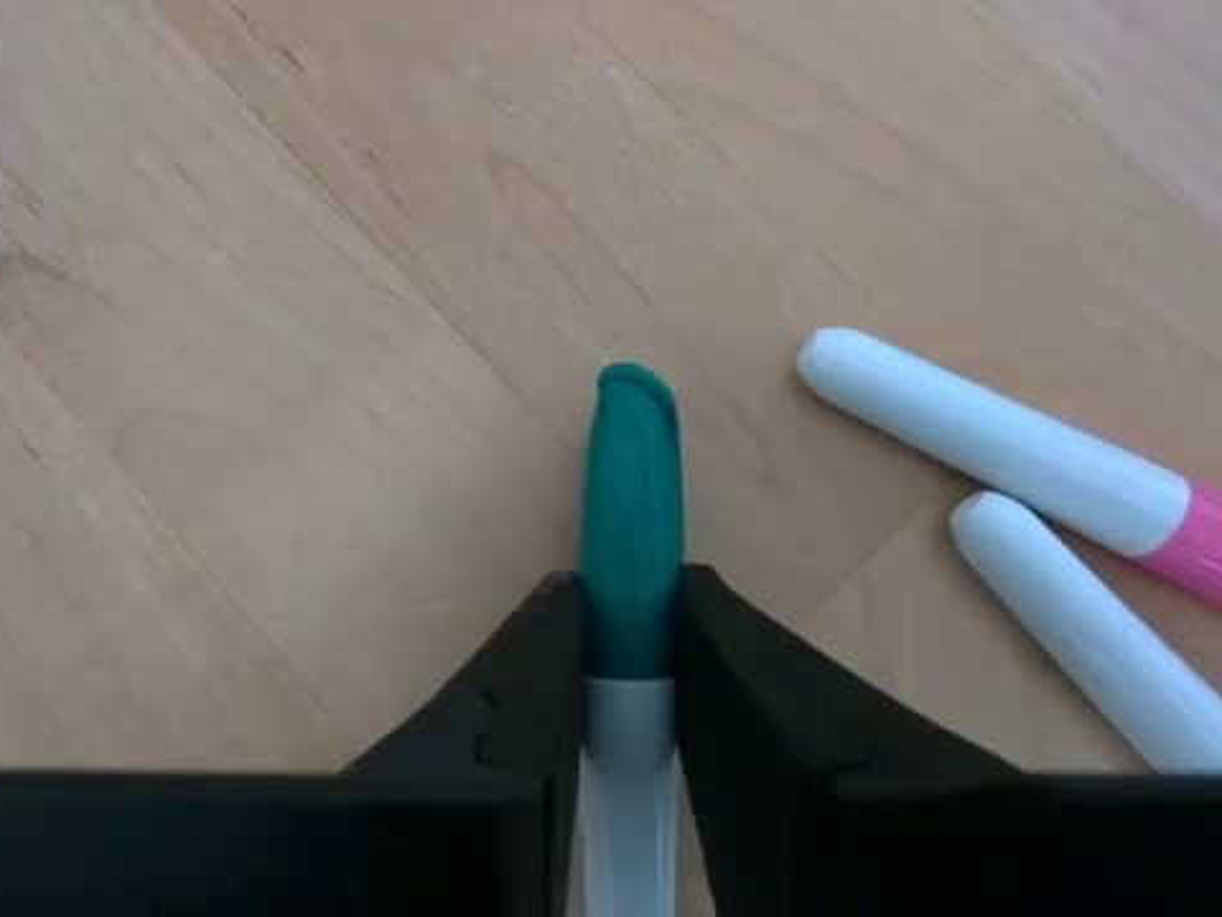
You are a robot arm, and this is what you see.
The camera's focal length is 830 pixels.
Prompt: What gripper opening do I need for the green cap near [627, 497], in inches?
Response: 0.5 in

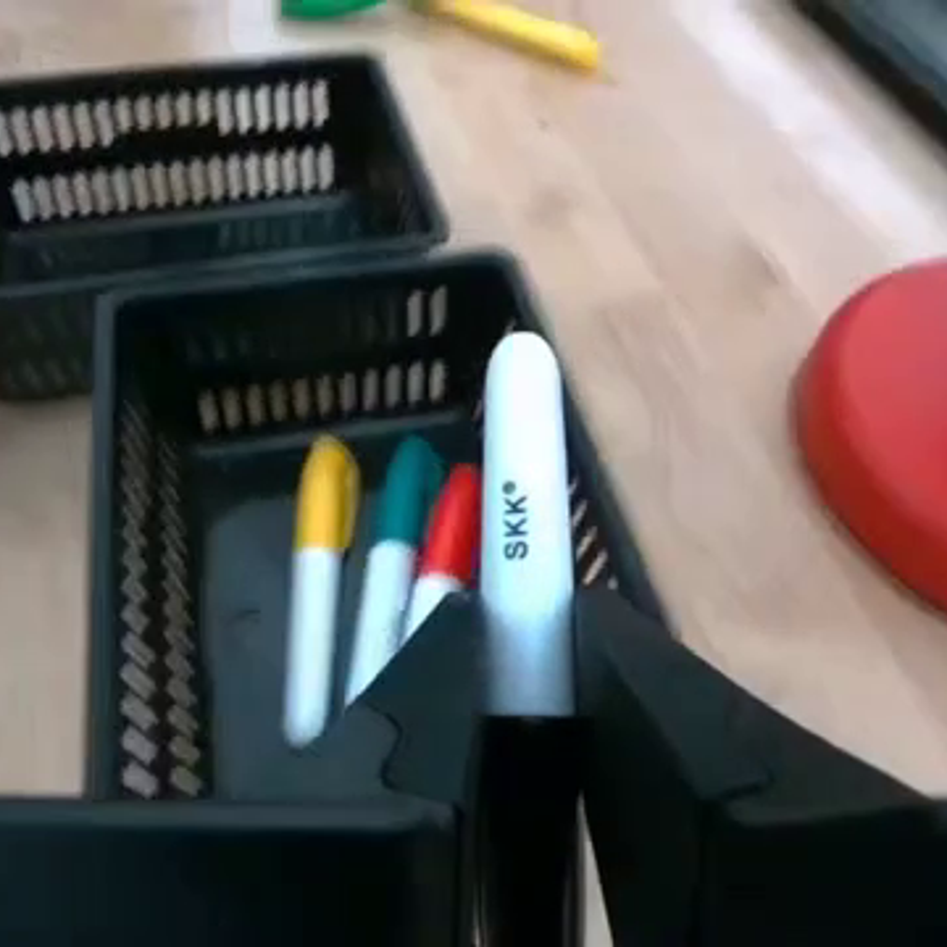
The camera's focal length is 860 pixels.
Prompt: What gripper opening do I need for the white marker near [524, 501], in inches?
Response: 0.4 in

